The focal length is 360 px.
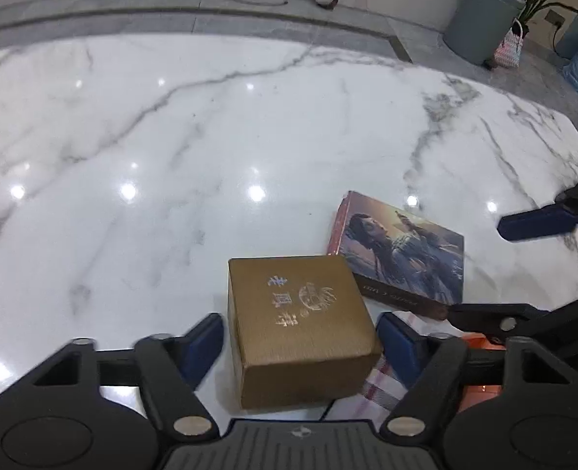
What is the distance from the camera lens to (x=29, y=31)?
2.979 feet

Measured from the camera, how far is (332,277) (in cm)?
14.0

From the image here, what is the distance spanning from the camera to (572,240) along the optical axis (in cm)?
29.1

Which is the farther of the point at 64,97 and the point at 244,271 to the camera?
the point at 64,97

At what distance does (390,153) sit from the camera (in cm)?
28.4

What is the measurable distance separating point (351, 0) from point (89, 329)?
5.176 ft

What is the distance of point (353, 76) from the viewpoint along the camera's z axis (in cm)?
33.3

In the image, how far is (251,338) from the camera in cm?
12.6

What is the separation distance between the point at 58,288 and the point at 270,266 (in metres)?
0.13

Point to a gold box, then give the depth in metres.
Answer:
[299,327], 0.131 metres

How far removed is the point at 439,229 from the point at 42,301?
248 millimetres

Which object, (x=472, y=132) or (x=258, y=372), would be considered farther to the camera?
(x=472, y=132)

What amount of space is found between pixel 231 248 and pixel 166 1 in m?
1.31

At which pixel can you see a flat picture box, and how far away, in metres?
(401,249), 0.208 metres

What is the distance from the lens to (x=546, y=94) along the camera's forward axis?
1.45 metres

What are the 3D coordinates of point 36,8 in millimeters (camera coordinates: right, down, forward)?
(-1042, -920, 992)

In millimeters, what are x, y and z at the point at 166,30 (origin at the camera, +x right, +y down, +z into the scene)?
(-400, -656, 995)

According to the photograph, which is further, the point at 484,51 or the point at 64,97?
the point at 484,51

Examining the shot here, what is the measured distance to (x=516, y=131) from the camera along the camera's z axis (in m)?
0.36
